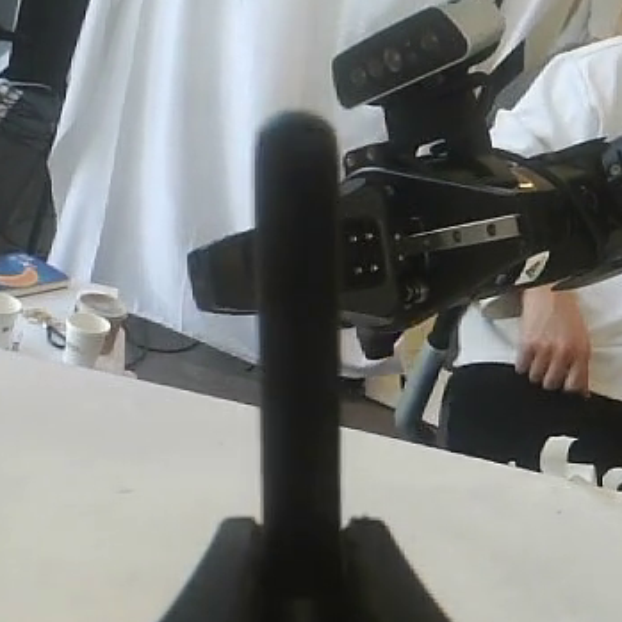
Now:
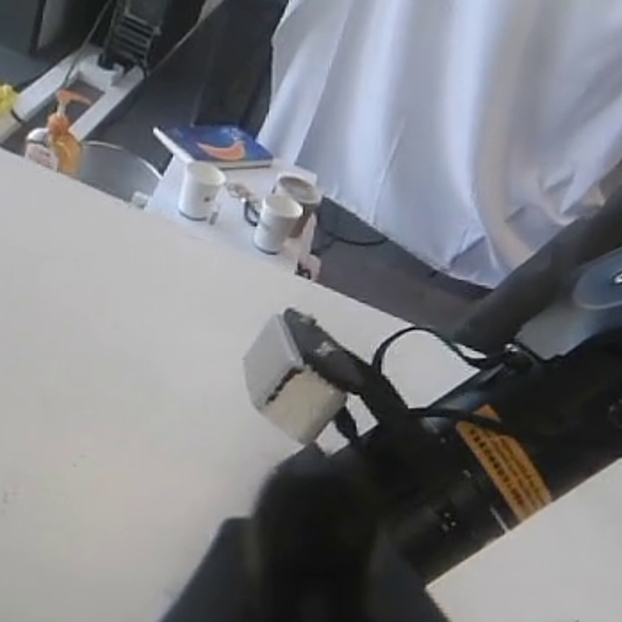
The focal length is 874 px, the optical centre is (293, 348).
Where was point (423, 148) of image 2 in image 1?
hidden
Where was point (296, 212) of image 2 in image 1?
[104, 328]
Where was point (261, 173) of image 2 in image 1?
[58, 295]
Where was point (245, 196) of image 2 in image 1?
[45, 321]
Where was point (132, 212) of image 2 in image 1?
out of view
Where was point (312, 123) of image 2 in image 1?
[103, 241]
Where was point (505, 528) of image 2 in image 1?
hidden
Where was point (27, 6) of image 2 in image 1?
out of view
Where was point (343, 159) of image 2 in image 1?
[139, 271]
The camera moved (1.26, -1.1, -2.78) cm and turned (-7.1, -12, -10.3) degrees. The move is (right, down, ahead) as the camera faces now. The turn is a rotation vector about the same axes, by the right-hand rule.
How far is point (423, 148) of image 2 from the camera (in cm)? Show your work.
Match in image 1: hidden, so can't triangulate
Depth by eye ≈ 213.9 cm
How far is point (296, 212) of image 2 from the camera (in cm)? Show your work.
Match in image 1: (104, 328)
Lens distortion: small
Without the rotation = (104, 328) rotated by (7.1, 12, 10.3) degrees = (304, 204)
Disparity in x = 304 − 296 = 8 px, too small to triangulate
Depth by eye ≈ 157.5 cm
